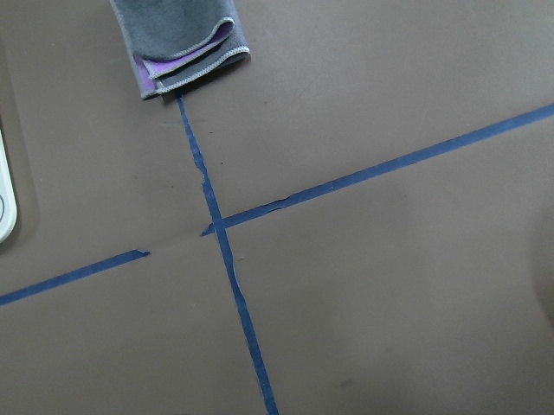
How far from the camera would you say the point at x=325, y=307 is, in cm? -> 36.2 cm
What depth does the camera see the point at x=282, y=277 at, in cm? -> 37.0 cm
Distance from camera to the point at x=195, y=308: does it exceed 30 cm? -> Yep
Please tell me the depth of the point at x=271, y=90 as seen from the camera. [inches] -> 15.5 in
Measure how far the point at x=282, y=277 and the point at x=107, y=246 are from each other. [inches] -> 7.0 in
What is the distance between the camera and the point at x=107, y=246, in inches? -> 15.7 in
